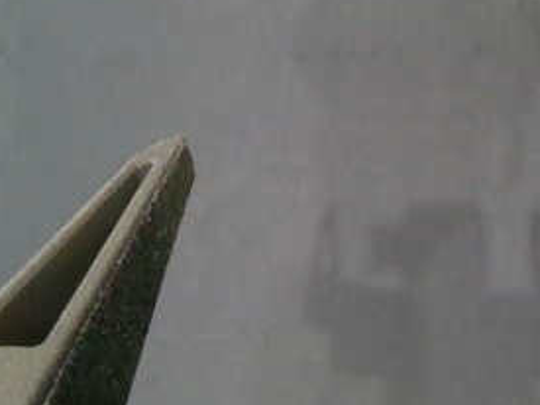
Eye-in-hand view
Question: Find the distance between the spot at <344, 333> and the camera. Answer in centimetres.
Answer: 33.8 centimetres

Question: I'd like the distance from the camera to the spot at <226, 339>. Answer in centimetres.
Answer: 35.5 centimetres

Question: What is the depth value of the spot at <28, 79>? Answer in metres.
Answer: 0.380 metres

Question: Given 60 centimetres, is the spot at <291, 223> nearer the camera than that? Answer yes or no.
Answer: yes

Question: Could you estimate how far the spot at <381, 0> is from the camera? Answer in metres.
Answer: 0.331 metres

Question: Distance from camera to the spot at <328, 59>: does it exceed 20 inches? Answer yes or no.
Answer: no

